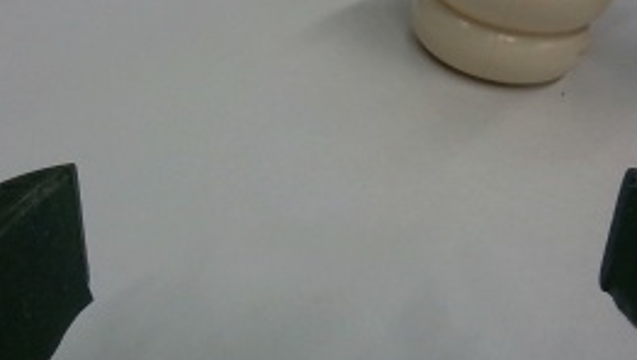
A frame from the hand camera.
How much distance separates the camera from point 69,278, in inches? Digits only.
3.1
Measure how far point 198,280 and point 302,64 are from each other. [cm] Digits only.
15.1
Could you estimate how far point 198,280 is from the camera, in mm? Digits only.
187
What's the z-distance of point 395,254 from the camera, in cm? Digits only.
20.7
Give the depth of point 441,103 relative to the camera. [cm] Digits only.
28.3
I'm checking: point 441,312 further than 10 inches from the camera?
No
